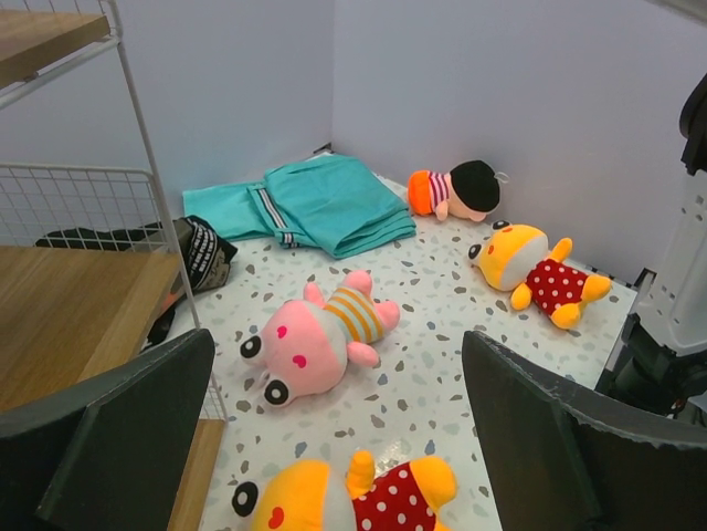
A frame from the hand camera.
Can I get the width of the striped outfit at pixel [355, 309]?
about 0.084 metres
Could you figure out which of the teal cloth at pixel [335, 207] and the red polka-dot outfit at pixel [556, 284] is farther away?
the teal cloth
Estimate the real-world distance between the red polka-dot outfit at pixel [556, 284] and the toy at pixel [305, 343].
about 0.383 metres
